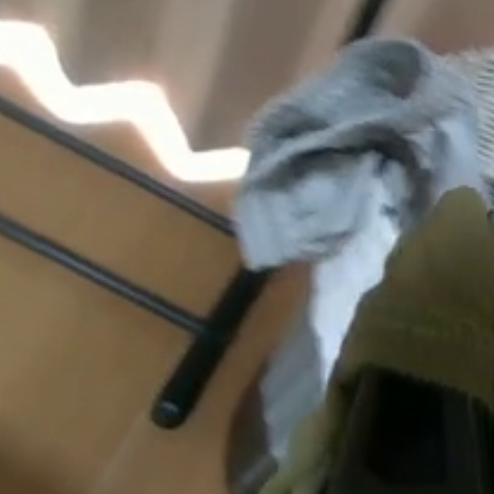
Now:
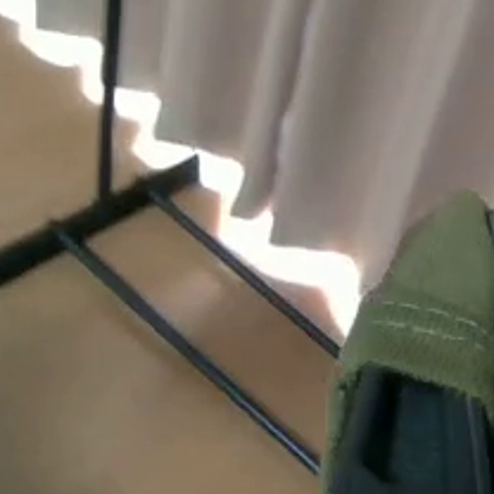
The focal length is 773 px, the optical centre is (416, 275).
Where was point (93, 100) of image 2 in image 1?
out of view
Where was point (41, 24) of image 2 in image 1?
out of view
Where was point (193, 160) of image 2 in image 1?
out of view
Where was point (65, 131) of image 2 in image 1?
out of view
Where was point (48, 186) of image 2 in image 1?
out of view
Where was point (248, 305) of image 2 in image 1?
out of view
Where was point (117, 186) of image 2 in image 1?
out of view
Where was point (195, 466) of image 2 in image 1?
out of view
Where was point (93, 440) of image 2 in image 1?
out of view
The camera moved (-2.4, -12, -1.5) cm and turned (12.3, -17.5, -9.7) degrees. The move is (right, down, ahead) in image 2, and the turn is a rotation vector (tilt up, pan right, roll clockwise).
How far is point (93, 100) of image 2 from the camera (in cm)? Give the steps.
In image 1: out of view, so can't triangulate
Estimated depth ≈ 123.7 cm
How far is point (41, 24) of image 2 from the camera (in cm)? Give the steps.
In image 1: out of view, so can't triangulate
Estimated depth ≈ 121.5 cm
